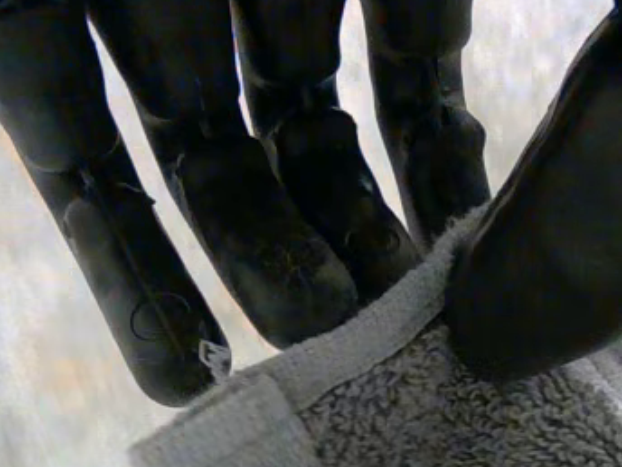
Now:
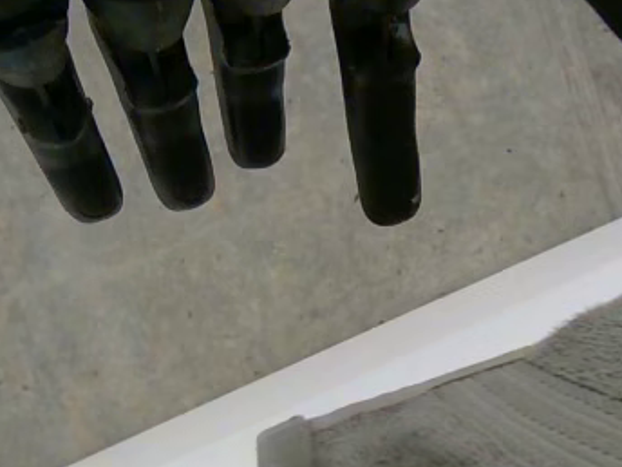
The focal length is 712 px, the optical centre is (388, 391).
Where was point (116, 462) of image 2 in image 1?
out of view
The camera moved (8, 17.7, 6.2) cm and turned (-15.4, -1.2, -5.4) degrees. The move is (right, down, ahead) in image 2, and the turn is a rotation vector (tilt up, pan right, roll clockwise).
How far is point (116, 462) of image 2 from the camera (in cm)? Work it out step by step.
Match in image 1: out of view, so can't triangulate
Estimated depth ≈ 49.0 cm
